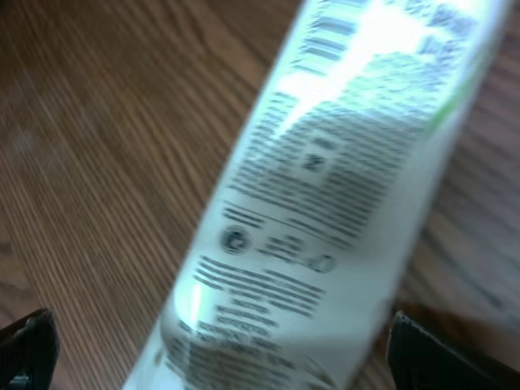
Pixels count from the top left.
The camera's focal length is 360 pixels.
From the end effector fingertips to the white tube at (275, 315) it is 0.017 m.
